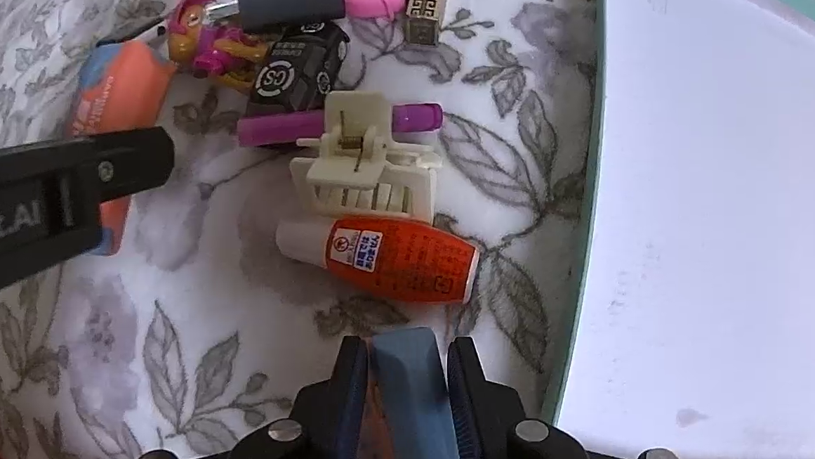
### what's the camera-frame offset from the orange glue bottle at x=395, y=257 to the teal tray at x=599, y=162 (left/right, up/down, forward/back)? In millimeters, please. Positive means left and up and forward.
[-72, 33, -7]

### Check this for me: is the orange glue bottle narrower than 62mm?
Yep

